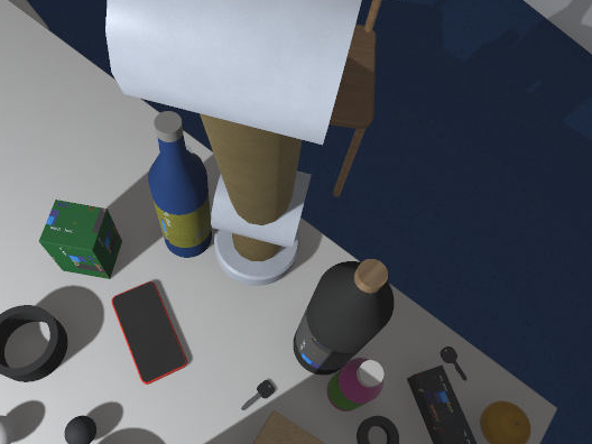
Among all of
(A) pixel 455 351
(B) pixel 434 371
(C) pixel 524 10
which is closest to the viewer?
(B) pixel 434 371

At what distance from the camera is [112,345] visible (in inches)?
29.16

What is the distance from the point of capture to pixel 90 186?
2.787 ft

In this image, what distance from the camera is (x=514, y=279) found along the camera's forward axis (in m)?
1.908

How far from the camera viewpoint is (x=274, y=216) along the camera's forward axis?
2.030ft

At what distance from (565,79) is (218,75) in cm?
256.5

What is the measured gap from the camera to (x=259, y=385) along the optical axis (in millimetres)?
738

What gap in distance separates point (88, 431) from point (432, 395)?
46.6cm

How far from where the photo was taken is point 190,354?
2.454 feet

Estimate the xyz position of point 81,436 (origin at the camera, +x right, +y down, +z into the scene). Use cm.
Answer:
(-27.6, 27.6, 65.0)

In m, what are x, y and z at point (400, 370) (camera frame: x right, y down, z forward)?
(0.157, 0.223, 0.774)

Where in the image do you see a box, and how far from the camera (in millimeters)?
(82, 239), 689 millimeters

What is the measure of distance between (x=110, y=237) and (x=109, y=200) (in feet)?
0.380

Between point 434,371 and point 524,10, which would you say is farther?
point 524,10

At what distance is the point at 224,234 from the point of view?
80.1cm

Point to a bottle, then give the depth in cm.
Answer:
[343, 315], 53.7 cm

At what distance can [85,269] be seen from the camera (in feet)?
2.489

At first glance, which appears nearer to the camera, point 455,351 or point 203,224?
point 203,224

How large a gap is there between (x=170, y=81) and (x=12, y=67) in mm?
854
